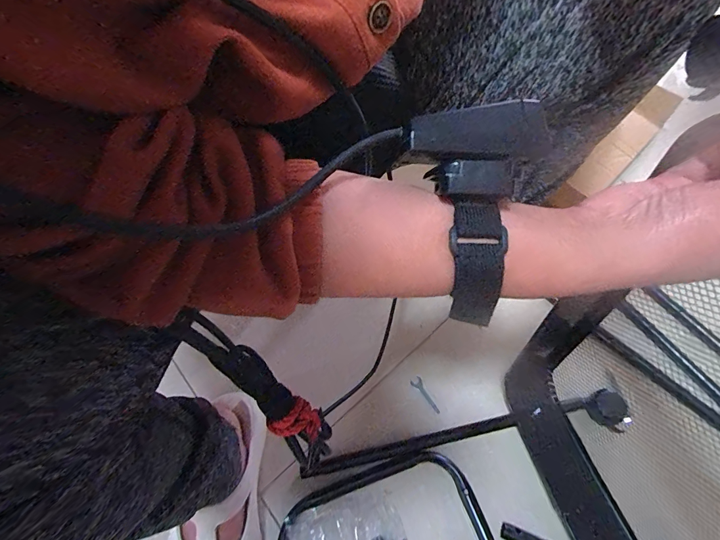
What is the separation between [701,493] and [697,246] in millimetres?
454

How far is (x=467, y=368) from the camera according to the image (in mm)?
525

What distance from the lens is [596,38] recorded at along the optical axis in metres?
0.262

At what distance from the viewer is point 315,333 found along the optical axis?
532mm

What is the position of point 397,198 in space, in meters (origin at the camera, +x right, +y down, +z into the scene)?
(0.019, -0.036, 0.188)

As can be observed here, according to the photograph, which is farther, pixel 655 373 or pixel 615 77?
pixel 655 373

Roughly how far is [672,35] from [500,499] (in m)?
0.460

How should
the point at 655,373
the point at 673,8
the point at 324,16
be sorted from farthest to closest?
1. the point at 655,373
2. the point at 673,8
3. the point at 324,16

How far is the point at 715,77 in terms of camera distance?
0.221 meters

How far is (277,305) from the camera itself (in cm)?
17.0

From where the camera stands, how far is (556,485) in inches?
16.62

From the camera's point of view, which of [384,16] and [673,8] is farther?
[673,8]

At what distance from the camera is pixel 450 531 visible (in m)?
0.418

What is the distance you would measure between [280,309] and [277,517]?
0.366 meters

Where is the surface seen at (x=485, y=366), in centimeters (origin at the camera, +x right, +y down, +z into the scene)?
(17.5, 13.4, 52.4)

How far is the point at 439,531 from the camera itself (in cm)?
41.8

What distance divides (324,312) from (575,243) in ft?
1.365

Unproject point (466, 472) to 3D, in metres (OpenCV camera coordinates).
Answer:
(0.125, 0.239, 0.444)

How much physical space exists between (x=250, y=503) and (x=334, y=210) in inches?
14.76

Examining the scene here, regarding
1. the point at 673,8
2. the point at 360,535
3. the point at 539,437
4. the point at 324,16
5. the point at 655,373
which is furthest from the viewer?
the point at 655,373

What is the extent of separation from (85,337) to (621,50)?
0.361 m

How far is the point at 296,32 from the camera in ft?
0.524

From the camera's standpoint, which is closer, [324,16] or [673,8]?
[324,16]
